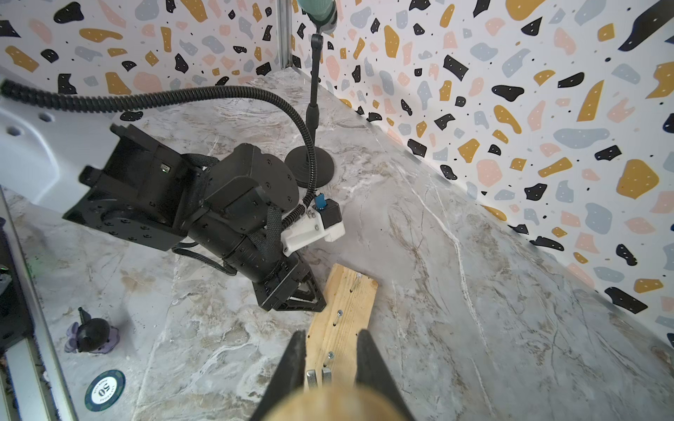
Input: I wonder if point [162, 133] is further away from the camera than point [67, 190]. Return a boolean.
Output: True
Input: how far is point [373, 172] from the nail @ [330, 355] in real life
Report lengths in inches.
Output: 14.9 in.
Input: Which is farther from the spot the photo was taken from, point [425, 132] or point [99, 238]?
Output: Point [425, 132].
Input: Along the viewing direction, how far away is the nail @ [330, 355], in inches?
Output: 12.5 in.
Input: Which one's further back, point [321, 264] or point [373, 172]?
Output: Point [373, 172].
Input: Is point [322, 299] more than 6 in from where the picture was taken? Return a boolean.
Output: True
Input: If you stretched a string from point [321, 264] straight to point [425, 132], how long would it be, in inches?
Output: 16.1 in.
